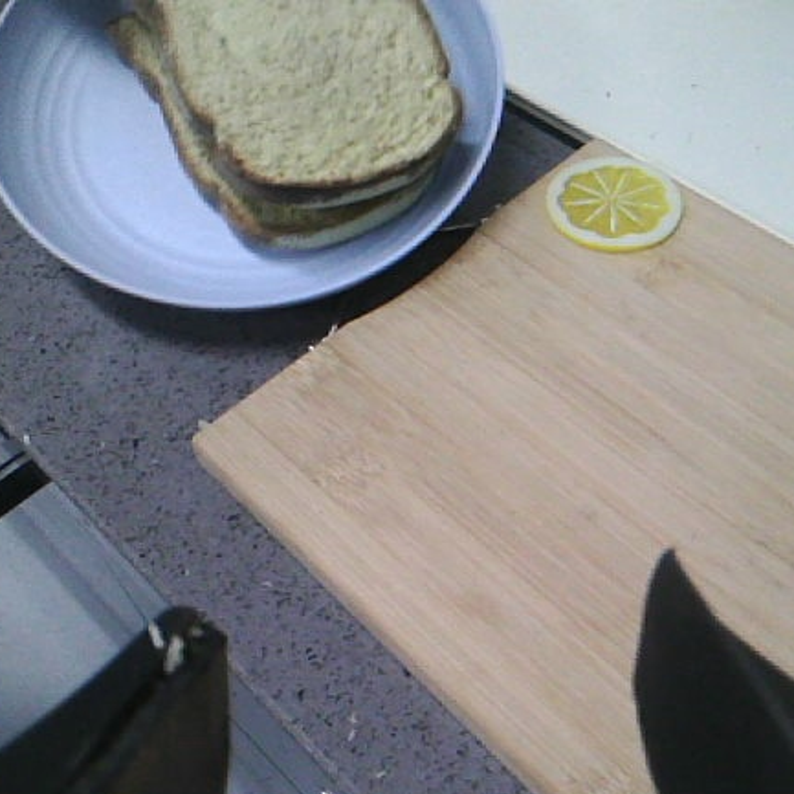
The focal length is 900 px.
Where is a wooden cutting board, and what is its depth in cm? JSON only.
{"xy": [483, 463], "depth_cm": 32.3}
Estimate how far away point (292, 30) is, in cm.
40.7
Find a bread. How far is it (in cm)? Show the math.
Pixel: (325, 101)
Endpoints: (186, 102), (461, 102)
Size in pixels = 461 - 186 = 275 px
Actual size ~ 11.8 cm
Depth = focal length * actual size / size in pixels = 900 * 11.8 / 275 = 38.6 cm
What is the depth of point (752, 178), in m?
0.425
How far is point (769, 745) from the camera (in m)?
0.078
